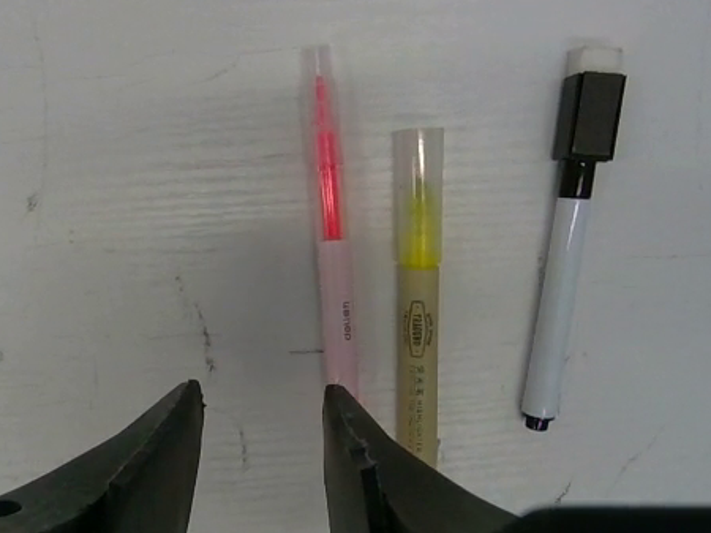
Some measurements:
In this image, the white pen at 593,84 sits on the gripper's right.
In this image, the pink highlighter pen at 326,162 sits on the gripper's right.
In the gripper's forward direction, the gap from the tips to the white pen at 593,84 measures 7.5 cm.
